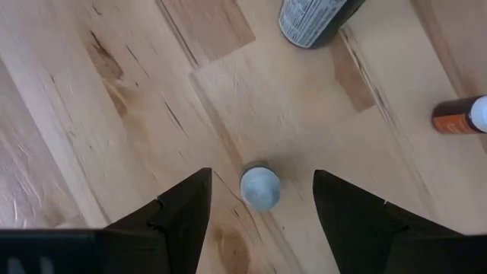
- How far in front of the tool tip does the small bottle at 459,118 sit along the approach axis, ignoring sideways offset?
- About 0.021 metres
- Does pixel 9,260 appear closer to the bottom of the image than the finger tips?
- Yep
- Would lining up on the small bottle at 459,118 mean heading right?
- Yep
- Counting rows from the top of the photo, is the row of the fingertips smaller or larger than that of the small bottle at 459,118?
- Larger
